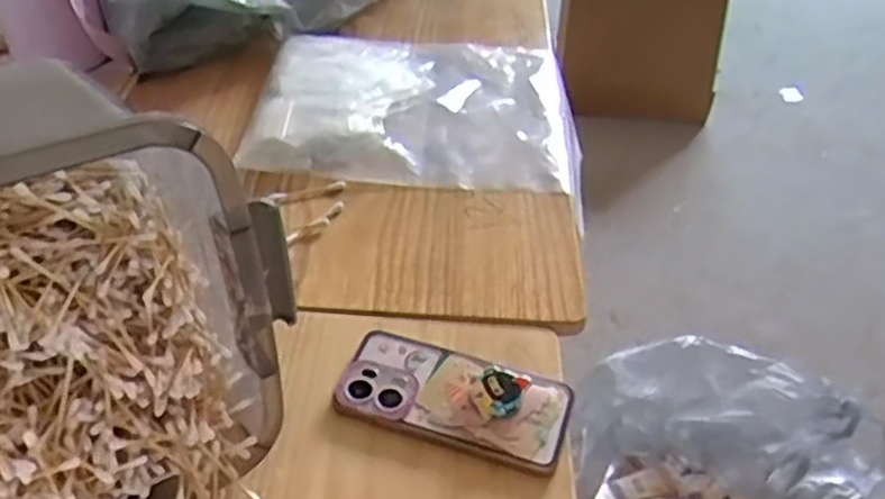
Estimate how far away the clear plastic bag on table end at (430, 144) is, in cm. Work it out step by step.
Edges: (264, 89), (581, 153)
True size across the view: about 35.0 cm
Size in the image = sqrt((581 - 264)^2 + (153 - 89)^2) = 323 px
Focal length: about 780 px
Distance = focal length * true size / size in the image = 780 * 35.0 / 323 = 84.5 cm
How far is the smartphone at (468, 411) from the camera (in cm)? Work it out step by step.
Edges: (347, 365), (566, 432)
True size across the view: about 16.3 cm
Size in the image = sqrt((566 - 347)^2 + (432 - 365)^2) = 229 px
Distance = focal length * true size / size in the image = 780 * 16.3 / 229 = 55.5 cm
